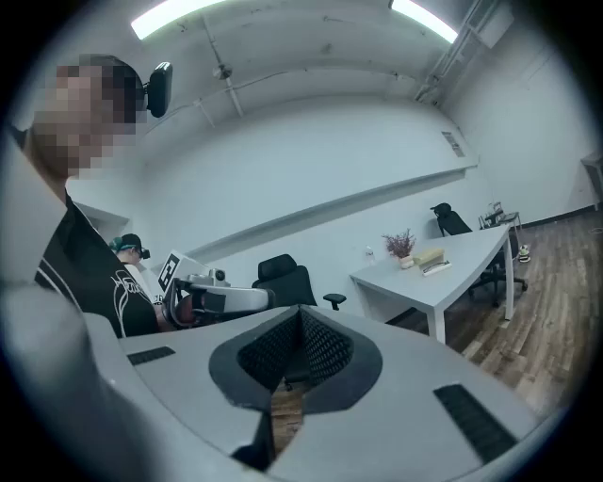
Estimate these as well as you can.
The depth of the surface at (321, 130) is 1.5 m.
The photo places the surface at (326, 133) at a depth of 1.4 m.
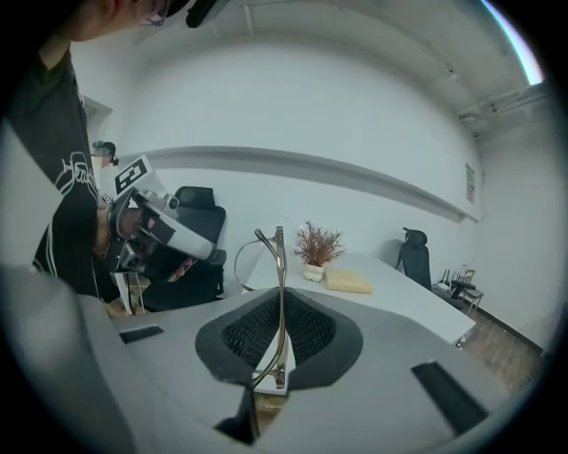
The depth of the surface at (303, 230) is 1.2 m.
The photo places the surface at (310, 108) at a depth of 0.9 m.
